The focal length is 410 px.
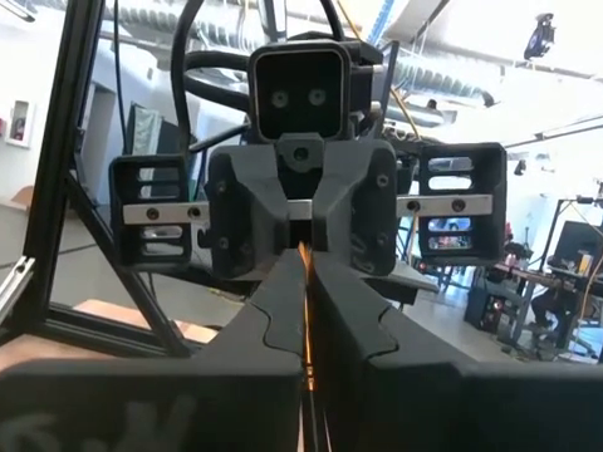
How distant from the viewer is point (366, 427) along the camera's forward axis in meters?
0.061

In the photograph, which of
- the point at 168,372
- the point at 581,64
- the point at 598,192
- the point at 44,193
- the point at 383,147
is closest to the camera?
the point at 168,372

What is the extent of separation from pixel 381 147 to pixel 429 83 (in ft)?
16.055

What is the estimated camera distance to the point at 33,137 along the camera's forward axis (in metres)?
4.542

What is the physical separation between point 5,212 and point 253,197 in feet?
18.658

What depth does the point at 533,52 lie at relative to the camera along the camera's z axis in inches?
156.91

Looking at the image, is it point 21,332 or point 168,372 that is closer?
point 168,372

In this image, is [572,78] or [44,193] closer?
[44,193]

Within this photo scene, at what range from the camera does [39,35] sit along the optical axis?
14.528 ft

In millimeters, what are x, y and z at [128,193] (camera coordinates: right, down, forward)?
(-85, -16, 193)

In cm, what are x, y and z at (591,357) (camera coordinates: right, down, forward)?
(277.6, 126.4, 405.5)

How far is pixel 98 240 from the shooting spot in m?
0.531

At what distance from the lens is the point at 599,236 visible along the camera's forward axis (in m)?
4.054

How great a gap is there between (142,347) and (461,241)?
0.492 m

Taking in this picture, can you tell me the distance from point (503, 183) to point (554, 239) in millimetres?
5091

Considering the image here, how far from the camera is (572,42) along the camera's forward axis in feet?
12.877

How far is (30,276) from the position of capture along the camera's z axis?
20.69 inches

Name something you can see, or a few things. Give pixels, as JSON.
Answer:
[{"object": "thin wood-handled paintbrush", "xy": [308, 339]}]
